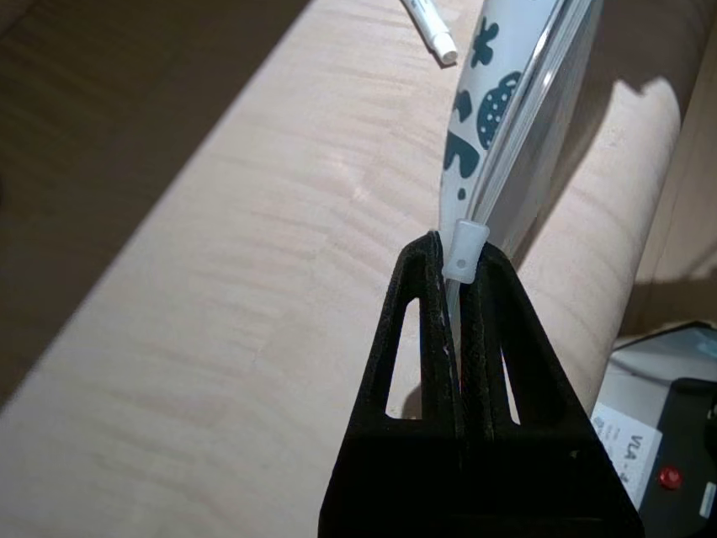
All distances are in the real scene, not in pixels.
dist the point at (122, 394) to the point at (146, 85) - 17 cm
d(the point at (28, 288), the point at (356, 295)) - 15 cm
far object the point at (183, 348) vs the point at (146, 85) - the point at (146, 85)
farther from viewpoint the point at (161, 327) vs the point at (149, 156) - the point at (149, 156)
